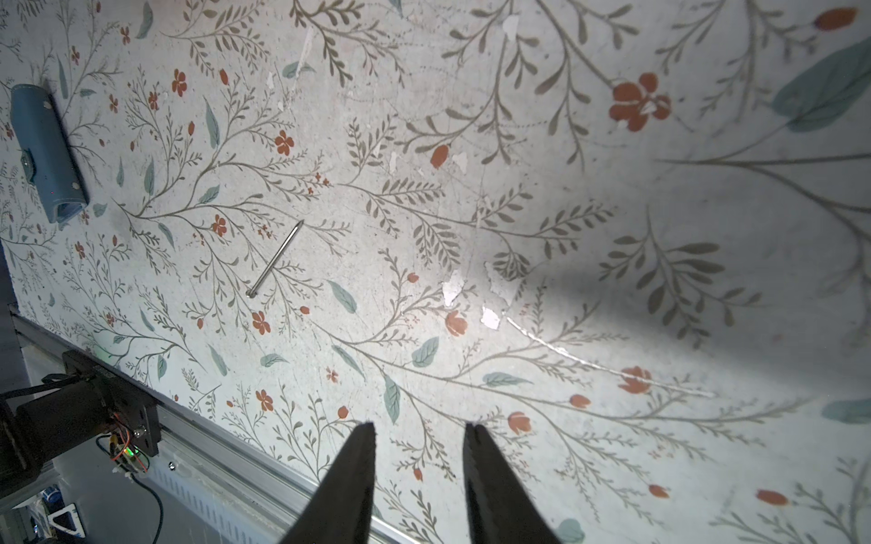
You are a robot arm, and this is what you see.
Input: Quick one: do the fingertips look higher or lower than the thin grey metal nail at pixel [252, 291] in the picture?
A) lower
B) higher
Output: A
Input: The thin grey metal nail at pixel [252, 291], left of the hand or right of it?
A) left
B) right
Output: A
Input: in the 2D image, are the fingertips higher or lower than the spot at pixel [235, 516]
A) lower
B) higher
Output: B
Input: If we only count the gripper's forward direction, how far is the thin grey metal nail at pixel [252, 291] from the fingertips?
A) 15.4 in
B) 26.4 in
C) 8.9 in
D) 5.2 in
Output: D
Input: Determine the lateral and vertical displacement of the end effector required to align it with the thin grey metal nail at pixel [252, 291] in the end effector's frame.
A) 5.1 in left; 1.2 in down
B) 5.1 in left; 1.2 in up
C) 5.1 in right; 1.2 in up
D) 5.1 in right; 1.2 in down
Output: A
